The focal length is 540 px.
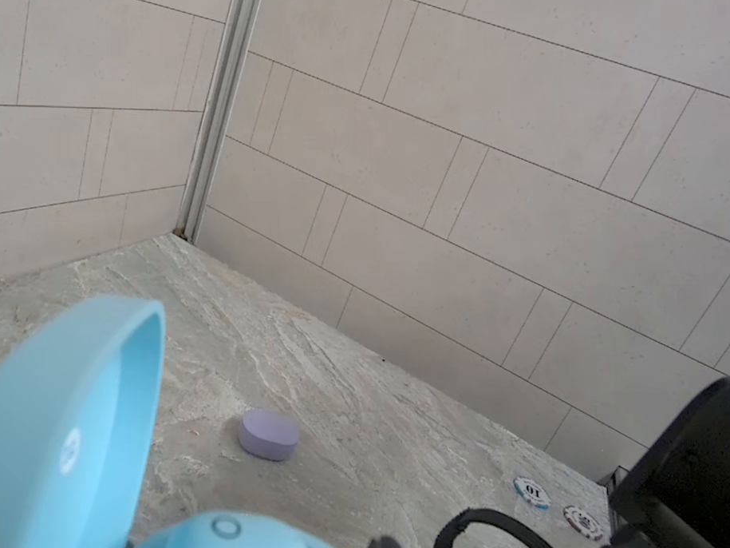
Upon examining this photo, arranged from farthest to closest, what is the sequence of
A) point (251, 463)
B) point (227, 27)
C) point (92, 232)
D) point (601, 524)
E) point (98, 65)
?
point (227, 27) → point (92, 232) → point (601, 524) → point (98, 65) → point (251, 463)

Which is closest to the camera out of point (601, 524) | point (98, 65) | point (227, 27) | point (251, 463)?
point (251, 463)

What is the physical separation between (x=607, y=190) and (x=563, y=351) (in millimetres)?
206

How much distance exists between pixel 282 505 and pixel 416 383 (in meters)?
0.326

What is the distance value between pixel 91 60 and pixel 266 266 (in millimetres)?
426

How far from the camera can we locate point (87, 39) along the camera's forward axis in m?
0.573

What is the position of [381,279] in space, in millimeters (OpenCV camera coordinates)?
(16, 11, 853)

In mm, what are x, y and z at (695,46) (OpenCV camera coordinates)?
(352, -236, 679)

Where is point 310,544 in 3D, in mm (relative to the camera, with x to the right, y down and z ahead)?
(-9, 40, 85)

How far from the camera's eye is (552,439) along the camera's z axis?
0.829 metres

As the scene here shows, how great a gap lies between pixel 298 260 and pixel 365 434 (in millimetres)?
347

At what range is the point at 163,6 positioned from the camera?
0.664m

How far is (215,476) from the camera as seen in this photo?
473 mm

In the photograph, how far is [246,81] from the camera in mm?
846

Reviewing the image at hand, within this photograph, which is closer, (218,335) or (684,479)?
(684,479)

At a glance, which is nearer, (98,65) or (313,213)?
(98,65)

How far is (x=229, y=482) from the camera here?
476mm

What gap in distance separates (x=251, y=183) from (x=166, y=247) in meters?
0.178

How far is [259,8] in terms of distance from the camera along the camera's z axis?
2.661 feet

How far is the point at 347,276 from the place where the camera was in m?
0.869

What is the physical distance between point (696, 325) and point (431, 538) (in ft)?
1.399

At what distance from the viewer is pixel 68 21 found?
0.539 m

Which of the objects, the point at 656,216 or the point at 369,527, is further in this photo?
the point at 656,216
